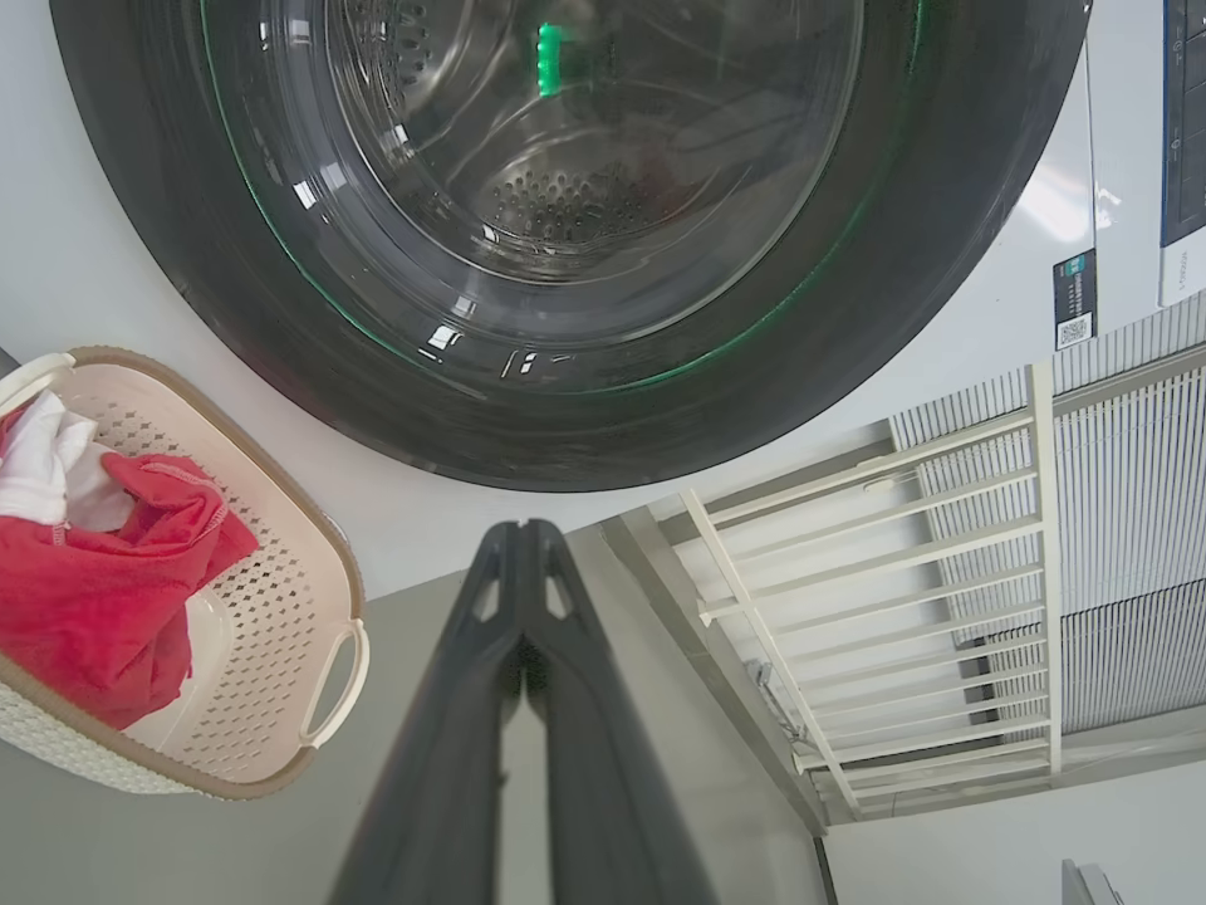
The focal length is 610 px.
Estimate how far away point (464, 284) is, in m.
0.44
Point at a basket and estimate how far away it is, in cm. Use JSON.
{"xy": [228, 743], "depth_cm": 48.0}
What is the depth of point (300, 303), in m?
0.42
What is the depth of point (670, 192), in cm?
39.9
